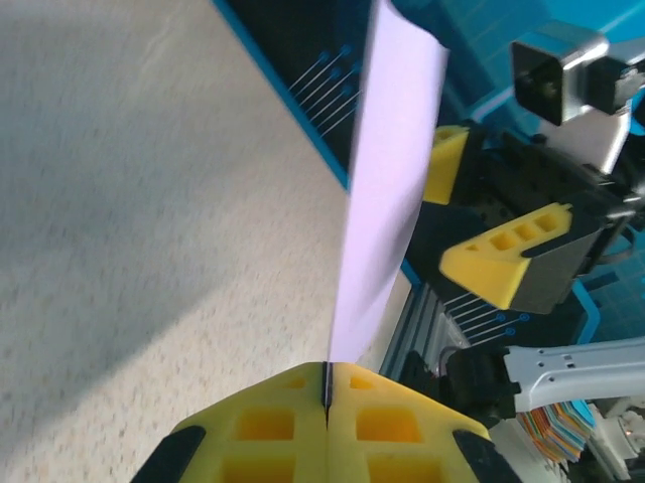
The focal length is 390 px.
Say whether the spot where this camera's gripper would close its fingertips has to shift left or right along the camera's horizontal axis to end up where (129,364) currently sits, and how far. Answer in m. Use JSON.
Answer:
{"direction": "left", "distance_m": 0.149}

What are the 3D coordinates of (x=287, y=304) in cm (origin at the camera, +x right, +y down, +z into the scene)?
(-4.1, 7.5, 46.7)

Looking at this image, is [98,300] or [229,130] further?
[229,130]

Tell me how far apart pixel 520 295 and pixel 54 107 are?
1.340 feet

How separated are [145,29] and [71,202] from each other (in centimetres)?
31.1

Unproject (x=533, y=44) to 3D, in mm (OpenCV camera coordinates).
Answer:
(107, -100, 197)

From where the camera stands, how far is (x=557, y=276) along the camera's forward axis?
0.192 m

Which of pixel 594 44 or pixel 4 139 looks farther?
pixel 4 139

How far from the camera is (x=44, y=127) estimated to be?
33.9 centimetres

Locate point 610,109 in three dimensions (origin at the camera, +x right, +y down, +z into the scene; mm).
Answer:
(141, -65, 190)

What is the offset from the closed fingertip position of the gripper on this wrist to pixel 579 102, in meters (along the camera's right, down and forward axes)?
(0.129, -0.105, 0.104)

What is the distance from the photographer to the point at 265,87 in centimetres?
69.0

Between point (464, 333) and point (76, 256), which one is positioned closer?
point (76, 256)

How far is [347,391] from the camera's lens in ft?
0.244

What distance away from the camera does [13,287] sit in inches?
10.46

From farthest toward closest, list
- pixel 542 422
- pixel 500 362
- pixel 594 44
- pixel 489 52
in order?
pixel 542 422 > pixel 489 52 > pixel 500 362 > pixel 594 44

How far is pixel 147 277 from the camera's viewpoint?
34.6 centimetres

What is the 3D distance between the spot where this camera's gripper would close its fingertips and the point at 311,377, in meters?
0.014

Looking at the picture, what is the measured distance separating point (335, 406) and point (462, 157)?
231 millimetres

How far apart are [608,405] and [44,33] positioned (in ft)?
5.355

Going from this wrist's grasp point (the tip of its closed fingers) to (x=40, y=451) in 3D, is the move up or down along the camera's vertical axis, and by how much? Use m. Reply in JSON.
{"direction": "down", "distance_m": 0.094}

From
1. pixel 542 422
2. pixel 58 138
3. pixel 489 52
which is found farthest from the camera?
pixel 542 422

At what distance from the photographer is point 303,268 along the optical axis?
525mm

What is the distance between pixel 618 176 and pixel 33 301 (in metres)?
0.391

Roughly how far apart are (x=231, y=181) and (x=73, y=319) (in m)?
0.259

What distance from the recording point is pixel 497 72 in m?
0.636

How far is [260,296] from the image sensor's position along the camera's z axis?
439 millimetres
